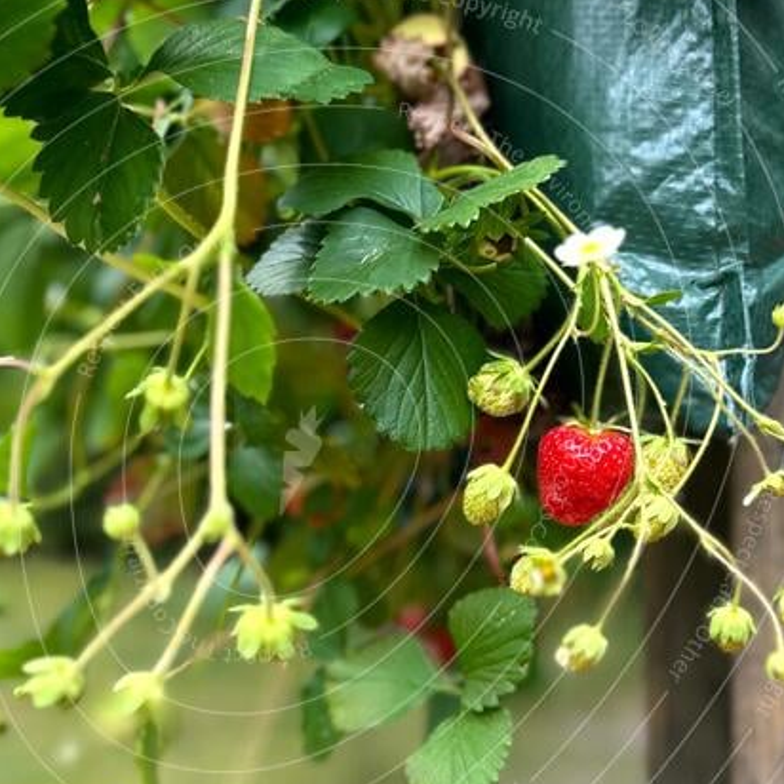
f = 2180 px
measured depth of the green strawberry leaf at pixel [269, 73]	58.4 centimeters
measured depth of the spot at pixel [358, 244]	59.5 centimeters
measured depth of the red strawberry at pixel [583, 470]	58.2 centimeters
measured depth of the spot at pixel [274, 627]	48.8 centimeters
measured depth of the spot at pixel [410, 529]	77.6 centimeters
